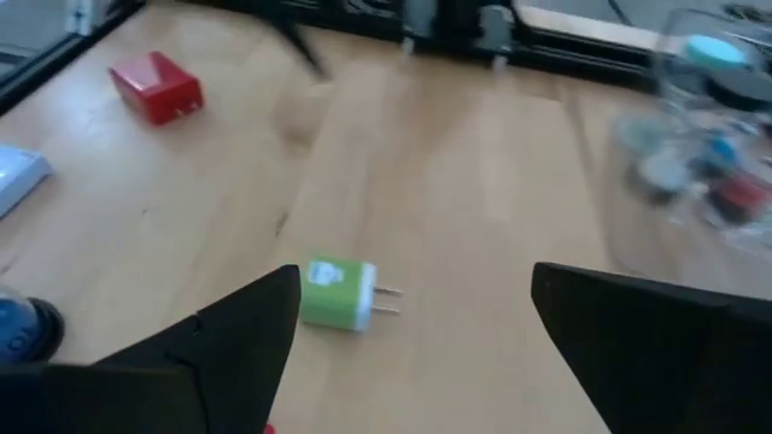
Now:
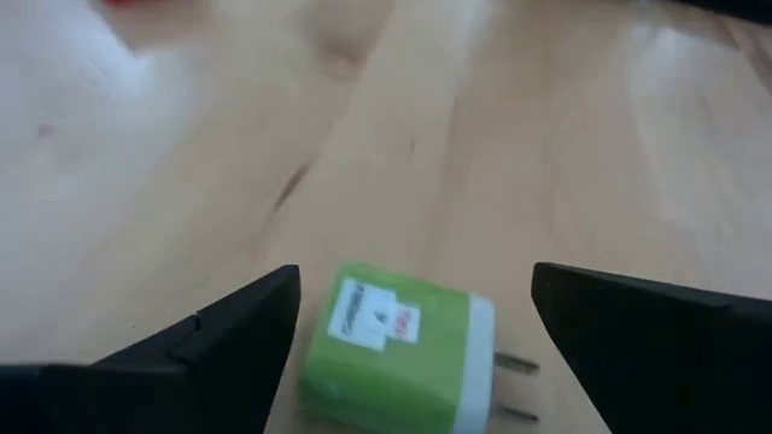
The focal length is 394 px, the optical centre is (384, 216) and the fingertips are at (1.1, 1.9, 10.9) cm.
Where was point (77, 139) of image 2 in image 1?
[163, 213]
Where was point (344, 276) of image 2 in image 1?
[311, 259]
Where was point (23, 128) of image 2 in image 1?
[133, 211]
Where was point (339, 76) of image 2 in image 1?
[298, 154]
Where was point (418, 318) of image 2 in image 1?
[343, 273]
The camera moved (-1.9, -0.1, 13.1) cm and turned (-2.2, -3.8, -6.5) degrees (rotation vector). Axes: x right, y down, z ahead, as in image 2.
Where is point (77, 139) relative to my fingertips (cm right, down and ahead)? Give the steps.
In image 1: (163, 213)
Lens distortion: small
With the camera's turn undone = (163, 213) rotated by (2.2, 3.8, 6.5) degrees = (198, 175)
Disparity in x = 198 - 77 = 121 px
Pixels from centre = 198 - 384 = -186 px
Depth = (focal length * move right - pixels from centre * move ahead) / disparity = (394 * (-1.9) - (-186) * 13.1) / 121 = (-748.6 - (-2436.6)) / 121 = 1688 / 121 = 14.0 cm
Right of the camera: about -11.1 cm
Down from the camera: about -2.8 cm
Offset = (right, down, depth) - fingertips = (-11.1, -2.8, 14.0) - (1.1, 1.9, 10.9) = (-12.2, -4.7, 3.1) cm
If I closed now, would that point be between the fingertips? no
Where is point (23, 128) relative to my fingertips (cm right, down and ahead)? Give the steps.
In image 1: (133, 211)
Lens distortion: small
With the camera's turn undone = (133, 211) rotated by (2.2, 3.8, 6.5) degrees = (171, 170)
Disparity in x = 171 - 23 = 148 px
Pixels from centre = 171 - 384 = -213 px
Depth = (focal length * move right - pixels from centre * move ahead) / disparity = (394 * (-1.9) - (-213) * 13.1) / 148 = (-748.6 - (-2790.3)) / 148 = 2041.7 / 148 = 13.8 cm
Right of the camera: about -12.8 cm
Down from the camera: about -3.1 cm
Offset = (right, down, depth) - fingertips = (-12.8, -3.1, 13.8) - (1.1, 1.9, 10.9) = (-13.9, -5.0, 2.9) cm
If I closed now, would that point be between the fingertips? no
